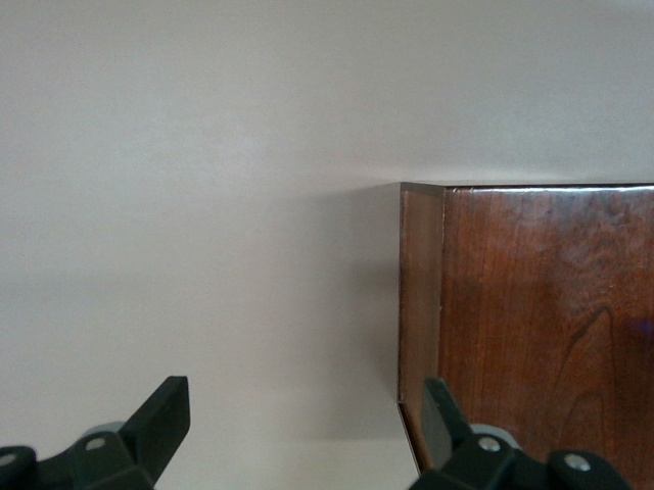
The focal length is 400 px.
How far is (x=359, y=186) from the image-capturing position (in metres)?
0.561

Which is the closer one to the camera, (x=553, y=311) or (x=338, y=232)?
(x=553, y=311)

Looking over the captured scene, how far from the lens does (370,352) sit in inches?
23.92

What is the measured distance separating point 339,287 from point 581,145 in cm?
39.9

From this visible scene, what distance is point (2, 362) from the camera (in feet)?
1.978

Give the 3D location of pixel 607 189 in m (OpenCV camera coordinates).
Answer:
(0.252, -0.055, 0.357)

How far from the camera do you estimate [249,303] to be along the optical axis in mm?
591

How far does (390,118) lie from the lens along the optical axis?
0.544 meters

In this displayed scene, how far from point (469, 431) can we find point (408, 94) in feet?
1.651

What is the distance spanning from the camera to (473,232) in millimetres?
361

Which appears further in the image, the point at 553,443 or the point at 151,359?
the point at 151,359

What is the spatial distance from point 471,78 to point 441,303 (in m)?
0.339

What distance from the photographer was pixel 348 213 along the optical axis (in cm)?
56.8

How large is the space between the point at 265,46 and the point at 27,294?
0.501m

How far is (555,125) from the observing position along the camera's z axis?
21.61 inches

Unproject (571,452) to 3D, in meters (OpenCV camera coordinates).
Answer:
(0.061, 0.051, 0.099)

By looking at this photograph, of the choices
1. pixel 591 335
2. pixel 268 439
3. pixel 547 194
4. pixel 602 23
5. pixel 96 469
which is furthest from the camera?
pixel 268 439

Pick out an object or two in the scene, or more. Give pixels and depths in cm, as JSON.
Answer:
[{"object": "box", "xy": [541, 326], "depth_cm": 37.9}]
